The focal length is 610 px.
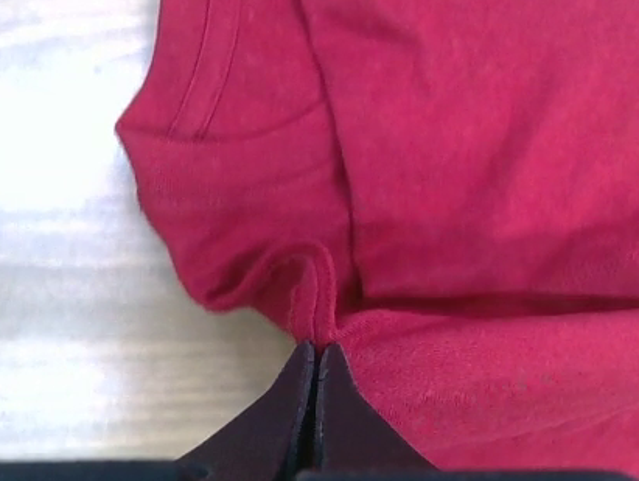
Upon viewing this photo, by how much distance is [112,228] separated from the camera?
0.213 metres

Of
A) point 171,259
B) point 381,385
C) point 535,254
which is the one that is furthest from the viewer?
point 535,254

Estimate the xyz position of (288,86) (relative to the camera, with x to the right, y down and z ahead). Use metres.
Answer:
(-0.011, -0.054, 0.220)

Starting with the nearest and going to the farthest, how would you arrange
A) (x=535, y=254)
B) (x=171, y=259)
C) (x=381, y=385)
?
(x=381, y=385) < (x=171, y=259) < (x=535, y=254)

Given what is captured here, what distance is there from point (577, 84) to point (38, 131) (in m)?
0.199

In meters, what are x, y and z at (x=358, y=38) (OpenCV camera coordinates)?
(0.014, -0.072, 0.222)

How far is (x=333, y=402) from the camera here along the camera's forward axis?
101 mm

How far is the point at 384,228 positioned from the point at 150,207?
0.274 feet

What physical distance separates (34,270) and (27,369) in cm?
3.5

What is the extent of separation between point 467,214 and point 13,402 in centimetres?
17.8

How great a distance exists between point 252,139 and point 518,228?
107mm

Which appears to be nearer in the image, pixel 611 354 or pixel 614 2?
pixel 611 354

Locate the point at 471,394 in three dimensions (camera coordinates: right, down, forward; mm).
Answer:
(51, 52, 199)

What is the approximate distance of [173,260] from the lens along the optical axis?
0.701ft

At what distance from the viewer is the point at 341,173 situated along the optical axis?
0.226 m

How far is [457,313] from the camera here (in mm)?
234

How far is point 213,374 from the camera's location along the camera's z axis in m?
0.225

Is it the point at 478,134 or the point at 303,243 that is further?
the point at 478,134

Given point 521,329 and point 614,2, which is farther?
point 614,2

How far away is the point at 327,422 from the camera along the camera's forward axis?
9.2 cm

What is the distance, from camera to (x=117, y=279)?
21.5 cm

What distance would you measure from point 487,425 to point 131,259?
0.137 meters

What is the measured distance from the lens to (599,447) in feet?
0.831
